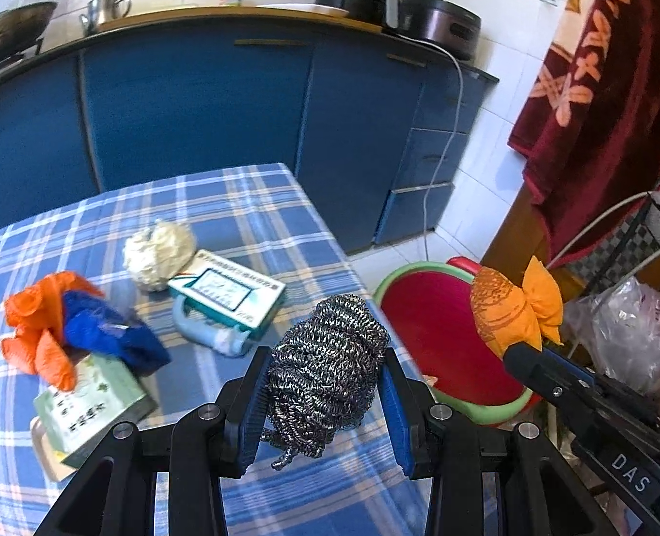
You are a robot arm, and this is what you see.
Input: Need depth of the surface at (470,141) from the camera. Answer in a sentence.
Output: In camera coordinates, the surface at (470,141) has a depth of 41.2 inches.
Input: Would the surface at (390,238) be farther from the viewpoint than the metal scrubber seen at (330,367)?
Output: Yes
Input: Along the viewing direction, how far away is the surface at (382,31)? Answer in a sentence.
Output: The surface at (382,31) has a depth from the camera of 25.6 inches.
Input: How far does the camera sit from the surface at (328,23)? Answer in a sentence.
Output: The distance between the lens and the surface at (328,23) is 18.5 inches.
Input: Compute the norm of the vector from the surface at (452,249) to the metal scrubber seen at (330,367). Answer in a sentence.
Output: From the surface at (452,249) to the metal scrubber seen at (330,367) it is 52.2 inches.
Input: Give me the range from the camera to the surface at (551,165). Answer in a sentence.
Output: Relative to the camera, the surface at (551,165) sits at a depth of 22.4 inches.
